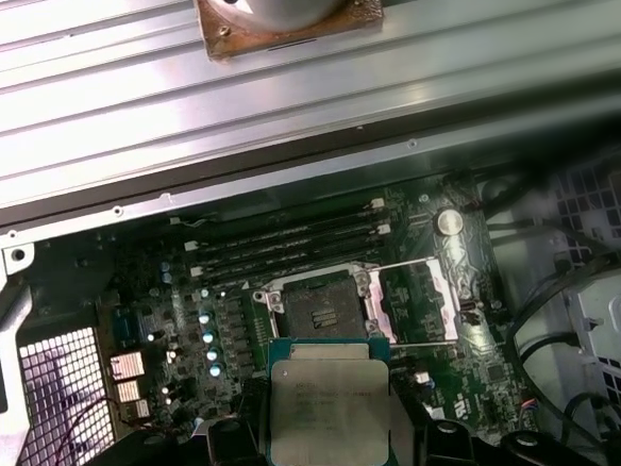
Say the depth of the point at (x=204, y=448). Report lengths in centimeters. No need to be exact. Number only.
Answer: 10
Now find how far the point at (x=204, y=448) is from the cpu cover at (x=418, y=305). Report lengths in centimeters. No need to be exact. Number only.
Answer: 26
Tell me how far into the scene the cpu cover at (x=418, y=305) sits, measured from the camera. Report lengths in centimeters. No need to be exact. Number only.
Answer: 33
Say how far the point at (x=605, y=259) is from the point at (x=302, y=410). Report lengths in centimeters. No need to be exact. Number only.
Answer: 23
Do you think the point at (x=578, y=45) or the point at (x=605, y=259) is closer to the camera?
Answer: point at (x=605, y=259)
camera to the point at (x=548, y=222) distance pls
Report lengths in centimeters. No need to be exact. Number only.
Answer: 35
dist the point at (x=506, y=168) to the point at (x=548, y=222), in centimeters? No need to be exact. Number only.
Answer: 6
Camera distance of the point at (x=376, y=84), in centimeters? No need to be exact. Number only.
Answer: 36
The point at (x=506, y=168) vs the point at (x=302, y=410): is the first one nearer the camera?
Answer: No.
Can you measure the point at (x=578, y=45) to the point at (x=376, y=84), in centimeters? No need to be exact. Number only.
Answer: 18
